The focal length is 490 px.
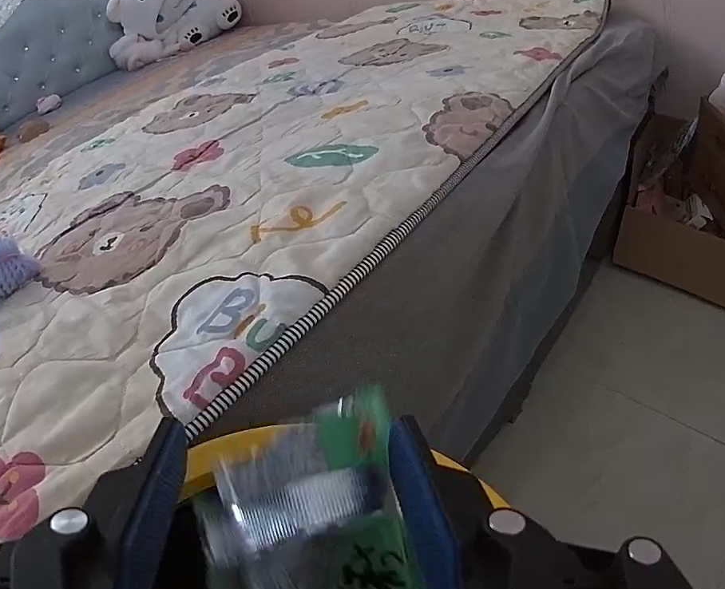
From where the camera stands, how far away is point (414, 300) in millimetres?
413

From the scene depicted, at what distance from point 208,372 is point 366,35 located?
1123 millimetres

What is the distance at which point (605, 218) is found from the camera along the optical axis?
109.0 cm

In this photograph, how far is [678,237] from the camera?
1.01 m

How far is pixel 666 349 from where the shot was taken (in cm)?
92.4

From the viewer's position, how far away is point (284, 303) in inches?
13.43

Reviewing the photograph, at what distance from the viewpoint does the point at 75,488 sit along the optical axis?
24.0 cm

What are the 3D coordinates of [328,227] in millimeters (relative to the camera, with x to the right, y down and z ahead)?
(-28, -55, 405)

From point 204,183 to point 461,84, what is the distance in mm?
388

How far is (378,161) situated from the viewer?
19.15 inches

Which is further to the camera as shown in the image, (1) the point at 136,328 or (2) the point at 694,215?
(2) the point at 694,215

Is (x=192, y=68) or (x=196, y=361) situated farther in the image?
(x=192, y=68)

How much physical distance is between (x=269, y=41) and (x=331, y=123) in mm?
1180

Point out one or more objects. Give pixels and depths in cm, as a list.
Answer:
- cardboard box (707,239): 95.9 cm
- lilac ball (12,263): 42.5 cm
- headboard (0,64): 159.4 cm
- white plush (168,4): 185.9 cm

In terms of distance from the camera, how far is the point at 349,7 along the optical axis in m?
1.70

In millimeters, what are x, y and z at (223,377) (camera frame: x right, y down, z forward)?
(-87, 53, 300)

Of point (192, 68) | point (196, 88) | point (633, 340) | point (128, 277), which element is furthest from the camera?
point (192, 68)

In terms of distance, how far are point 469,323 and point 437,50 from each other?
0.65 m
